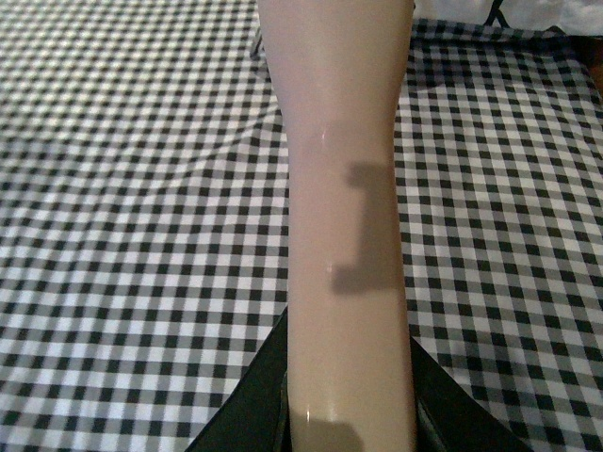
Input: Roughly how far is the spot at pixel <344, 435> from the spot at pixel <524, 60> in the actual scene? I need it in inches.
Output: 19.8 in
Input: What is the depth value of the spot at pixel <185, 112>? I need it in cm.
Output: 42.6 cm
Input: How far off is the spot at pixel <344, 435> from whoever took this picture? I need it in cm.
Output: 6.3 cm
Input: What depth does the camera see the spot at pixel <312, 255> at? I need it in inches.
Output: 2.9 in
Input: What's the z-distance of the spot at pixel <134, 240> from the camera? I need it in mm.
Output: 344 mm
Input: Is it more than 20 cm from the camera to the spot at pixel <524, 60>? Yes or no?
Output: Yes
